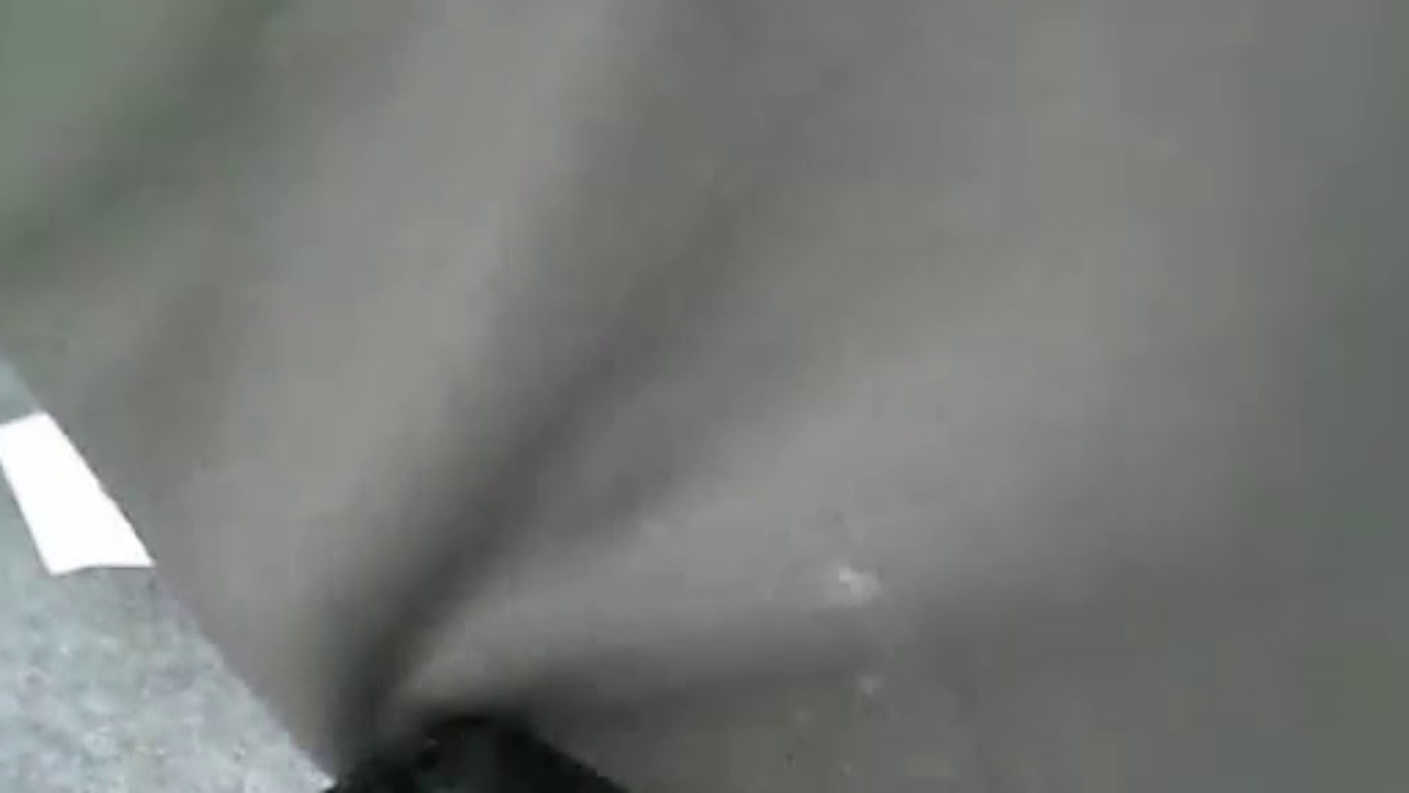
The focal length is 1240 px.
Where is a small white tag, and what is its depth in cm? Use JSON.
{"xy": [70, 494], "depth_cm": 12.4}
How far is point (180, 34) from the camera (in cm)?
9.8
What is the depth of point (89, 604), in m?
0.133
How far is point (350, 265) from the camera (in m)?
0.109
